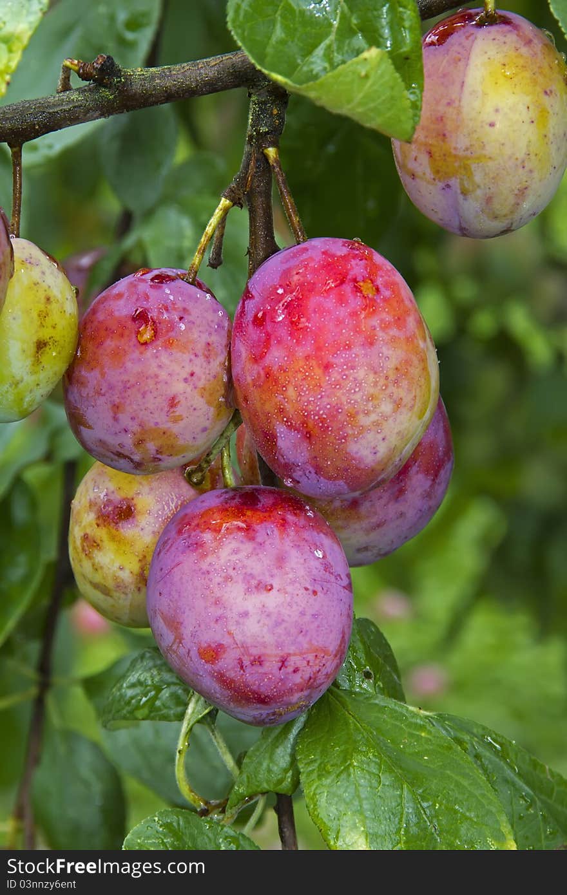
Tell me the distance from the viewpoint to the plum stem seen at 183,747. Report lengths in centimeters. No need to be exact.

About 32 centimeters

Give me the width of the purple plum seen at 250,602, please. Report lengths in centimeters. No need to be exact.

About 4 centimeters

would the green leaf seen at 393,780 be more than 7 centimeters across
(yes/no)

No

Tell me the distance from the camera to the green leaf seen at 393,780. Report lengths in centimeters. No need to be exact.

About 31 centimeters

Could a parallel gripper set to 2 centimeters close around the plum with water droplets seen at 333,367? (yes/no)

No

